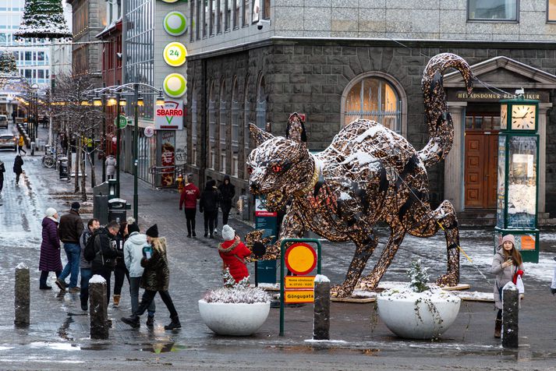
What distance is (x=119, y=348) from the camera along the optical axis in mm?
15359

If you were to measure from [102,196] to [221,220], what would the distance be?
4.45m

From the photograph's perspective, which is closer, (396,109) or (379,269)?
(379,269)

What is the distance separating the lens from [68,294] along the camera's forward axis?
20.8 metres

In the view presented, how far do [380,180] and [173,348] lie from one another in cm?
578

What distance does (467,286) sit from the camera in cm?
2134

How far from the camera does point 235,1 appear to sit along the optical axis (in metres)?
41.2

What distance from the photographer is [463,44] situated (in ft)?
113

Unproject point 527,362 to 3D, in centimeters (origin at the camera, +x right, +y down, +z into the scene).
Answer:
(320, 228, 1480)

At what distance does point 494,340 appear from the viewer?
1653cm

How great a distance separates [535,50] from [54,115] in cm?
3158

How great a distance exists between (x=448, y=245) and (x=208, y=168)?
83.6ft

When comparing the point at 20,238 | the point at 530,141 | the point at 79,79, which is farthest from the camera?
the point at 79,79

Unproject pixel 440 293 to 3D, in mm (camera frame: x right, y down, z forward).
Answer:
(2292, 1526, 16297)

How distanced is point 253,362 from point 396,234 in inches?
261

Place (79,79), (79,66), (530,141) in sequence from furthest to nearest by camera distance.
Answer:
1. (79,66)
2. (79,79)
3. (530,141)

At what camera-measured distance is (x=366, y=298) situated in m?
19.8

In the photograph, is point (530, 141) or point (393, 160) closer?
point (393, 160)

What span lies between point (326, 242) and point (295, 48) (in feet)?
21.1

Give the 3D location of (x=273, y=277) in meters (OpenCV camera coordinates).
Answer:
(-0.09, 1.67, 21.06)

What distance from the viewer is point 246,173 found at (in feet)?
127

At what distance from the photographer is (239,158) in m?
39.5

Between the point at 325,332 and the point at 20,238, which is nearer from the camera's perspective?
the point at 325,332
